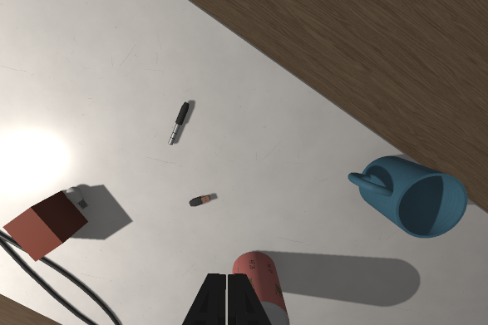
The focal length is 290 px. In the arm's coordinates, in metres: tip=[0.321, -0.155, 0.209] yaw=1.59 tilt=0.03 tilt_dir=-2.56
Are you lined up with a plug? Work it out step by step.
Plug: pixel (179, 121)
Spot straight below the gripper: (230, 146)
Error right in the image ≈ -0.066 m
Error up in the image ≈ 0.033 m
Image right, in the arm's axes = (cos(yaw), sin(yaw)) = (cos(1.59), sin(1.59)) = (-0.019, 1.000)
Image up, in the arm's axes = (-sin(yaw), cos(yaw)) = (-1.000, -0.019)
Move = error right × image right + error up × image up = -0.066 × (-0.019, 1.000) + 0.033 × (-1.000, -0.019) = (-0.032, -0.067) m
Target = tip + move = (0.321, -0.155) + (-0.032, -0.067) = (0.289, -0.222) m
Distance to move = √((-0.032)² + (-0.067)²) = 0.074 m
Lined up (within 0.02 m)? 0.074 ≥ 0.02, so no
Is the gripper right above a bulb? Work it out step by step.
Bulb: pixel (76, 196)
Spot straight below the gripper: (230, 146)
Error right in the image ≈ -0.212 m
Error up in the image ≈ -0.067 m
Image right, in the arm's axes = (cos(yaw), sin(yaw)) = (cos(1.59), sin(1.59)) = (-0.019, 1.000)
Image up, in the arm's axes = (-sin(yaw), cos(yaw)) = (-1.000, -0.019)
Move = error right × image right + error up × image up = -0.212 × (-0.019, 1.000) + (-0.067) × (-1.000, -0.019) = (0.071, -0.211) m
Target = tip + move = (0.321, -0.155) + (0.071, -0.211) = (0.392, -0.366) m
Distance to move = √(0.071² + (-0.211)²) = 0.223 m
Lined up (within 0.02 m)? 0.223 ≥ 0.02, so no
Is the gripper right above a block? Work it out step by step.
Block: pixel (46, 225)
Spot straight below the gripper: (230, 146)
Error right in the image ≈ -0.228 m
Error up in the image ≈ -0.088 m
Image right, in the arm's axes = (cos(yaw), sin(yaw)) = (cos(1.59), sin(1.59)) = (-0.019, 1.000)
Image up, in the arm's axes = (-sin(yaw), cos(yaw)) = (-1.000, -0.019)
Move = error right × image right + error up × image up = -0.228 × (-0.019, 1.000) + (-0.088) × (-1.000, -0.019) = (0.092, -0.226) m
Target = tip + move = (0.321, -0.155) + (0.092, -0.226) = (0.413, -0.381) m
Distance to move = √(0.092² + (-0.226)²) = 0.244 m
Lined up (within 0.02 m)? 0.244 ≥ 0.02, so no
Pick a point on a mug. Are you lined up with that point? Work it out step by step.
Mug: pixel (420, 202)
Spot straight below the gripper: (230, 146)
Error right in the image ≈ 0.246 m
Error up in the image ≈ -0.067 m
Image right, in the arm's axes = (cos(yaw), sin(yaw)) = (cos(1.59), sin(1.59)) = (-0.019, 1.000)
Image up, in the arm's axes = (-sin(yaw), cos(yaw)) = (-1.000, -0.019)
Move = error right × image right + error up × image up = 0.246 × (-0.019, 1.000) + (-0.067) × (-1.000, -0.019) = (0.062, 0.247) m
Target = tip + move = (0.321, -0.155) + (0.062, 0.247) = (0.383, 0.092) m
Distance to move = √(0.062² + 0.247²) = 0.255 m
Lined up (within 0.02 m)? 0.255 ≥ 0.02, so no
